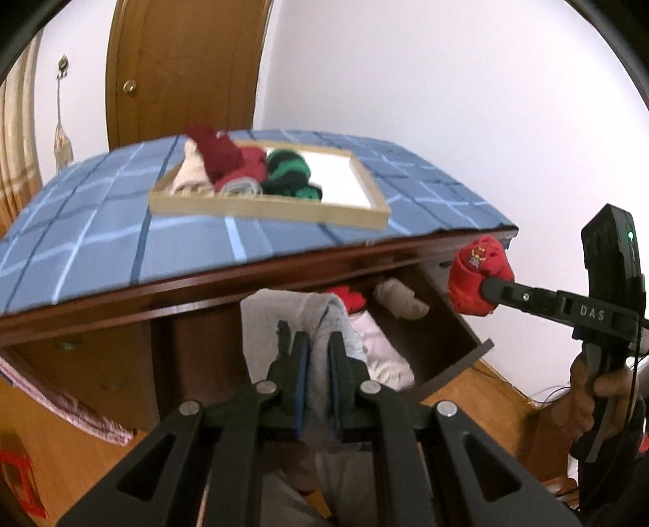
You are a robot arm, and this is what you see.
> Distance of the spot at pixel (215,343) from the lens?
Around 31.4 centimeters.
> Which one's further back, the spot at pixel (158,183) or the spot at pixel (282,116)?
The spot at pixel (282,116).
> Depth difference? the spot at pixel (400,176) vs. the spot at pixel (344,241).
Around 23.4 centimeters.
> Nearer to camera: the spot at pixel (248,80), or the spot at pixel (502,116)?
The spot at pixel (502,116).
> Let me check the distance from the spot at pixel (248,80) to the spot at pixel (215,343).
Around 148.2 centimeters.
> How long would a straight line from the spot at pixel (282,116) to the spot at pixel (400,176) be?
Around 104.1 centimeters.
